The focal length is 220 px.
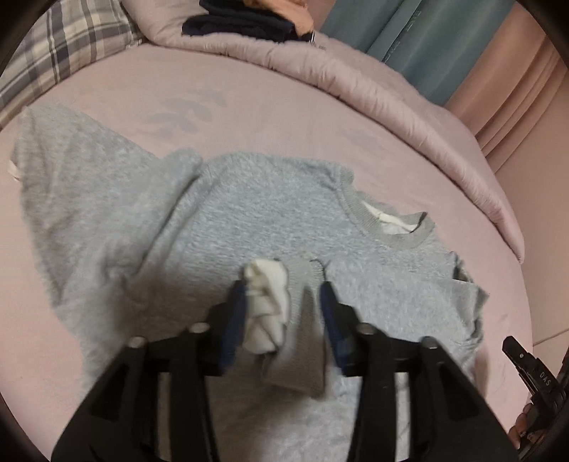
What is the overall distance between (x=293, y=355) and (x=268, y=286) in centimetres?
4.8

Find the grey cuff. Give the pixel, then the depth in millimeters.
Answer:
(305, 341), 121 millimeters

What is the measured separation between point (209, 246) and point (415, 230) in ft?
0.77

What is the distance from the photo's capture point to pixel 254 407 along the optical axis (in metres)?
0.10

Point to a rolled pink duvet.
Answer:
[391,92]

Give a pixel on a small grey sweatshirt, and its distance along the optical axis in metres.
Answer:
(270, 213), 0.182 metres

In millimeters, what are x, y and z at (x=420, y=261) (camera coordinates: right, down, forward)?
(158, 32, 218)

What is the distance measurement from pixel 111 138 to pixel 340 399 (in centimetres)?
27.4

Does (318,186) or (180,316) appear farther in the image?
(318,186)

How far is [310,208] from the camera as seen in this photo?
200 millimetres

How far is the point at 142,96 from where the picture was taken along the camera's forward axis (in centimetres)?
21.2

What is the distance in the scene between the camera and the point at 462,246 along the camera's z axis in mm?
295

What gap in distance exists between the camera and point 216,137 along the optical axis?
0.699ft

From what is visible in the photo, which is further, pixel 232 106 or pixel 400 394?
pixel 232 106

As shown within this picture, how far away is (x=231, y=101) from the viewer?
263 millimetres

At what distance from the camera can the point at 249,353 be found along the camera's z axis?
0.12 m

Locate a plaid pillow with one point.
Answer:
(64,46)

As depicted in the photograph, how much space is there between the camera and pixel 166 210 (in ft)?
0.40

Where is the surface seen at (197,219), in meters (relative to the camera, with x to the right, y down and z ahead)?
(-0.066, -0.010, 0.155)

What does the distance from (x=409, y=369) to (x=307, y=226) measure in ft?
0.46

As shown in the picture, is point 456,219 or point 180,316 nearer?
point 180,316
